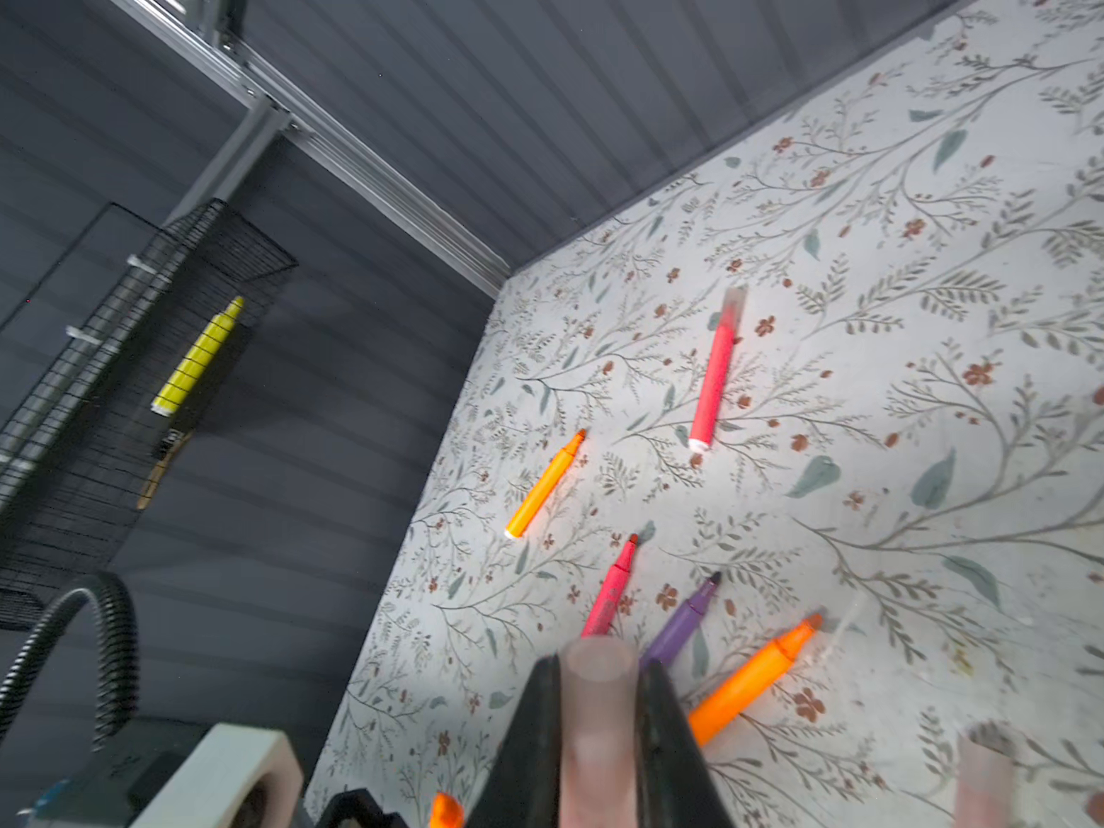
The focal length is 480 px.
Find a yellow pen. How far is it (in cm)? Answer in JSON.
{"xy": [218, 329], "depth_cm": 44.9}
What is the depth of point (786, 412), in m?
0.32
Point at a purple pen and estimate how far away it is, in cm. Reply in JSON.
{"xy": [680, 627], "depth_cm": 29.2}
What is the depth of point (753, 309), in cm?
38.0
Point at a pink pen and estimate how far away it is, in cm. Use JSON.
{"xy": [714, 382], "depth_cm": 35.9}
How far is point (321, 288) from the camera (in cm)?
66.7
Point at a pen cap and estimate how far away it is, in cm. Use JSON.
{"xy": [595, 659], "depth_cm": 8.6}
